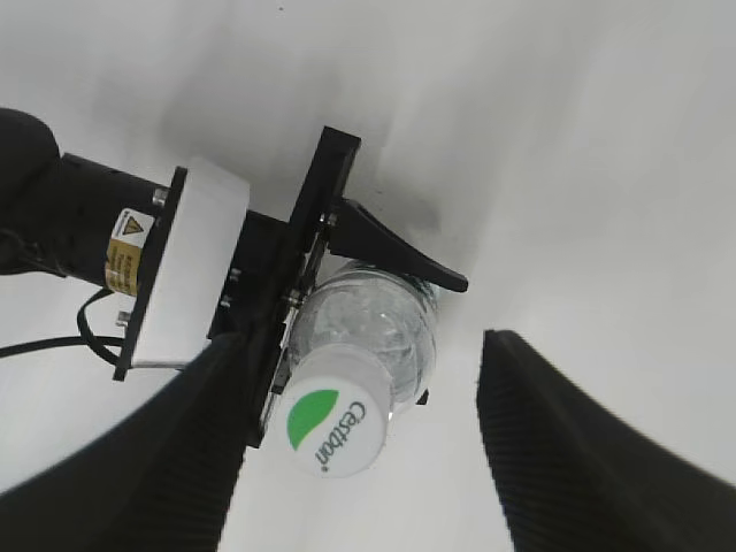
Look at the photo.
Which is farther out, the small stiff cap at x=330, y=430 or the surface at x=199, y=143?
The surface at x=199, y=143

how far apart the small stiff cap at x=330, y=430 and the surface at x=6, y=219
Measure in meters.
0.175 meters

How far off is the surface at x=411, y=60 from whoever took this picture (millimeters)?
306 millimeters

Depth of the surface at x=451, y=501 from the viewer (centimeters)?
33.7 centimeters

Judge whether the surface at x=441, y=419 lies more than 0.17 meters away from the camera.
Yes

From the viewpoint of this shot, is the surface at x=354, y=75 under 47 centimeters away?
Yes

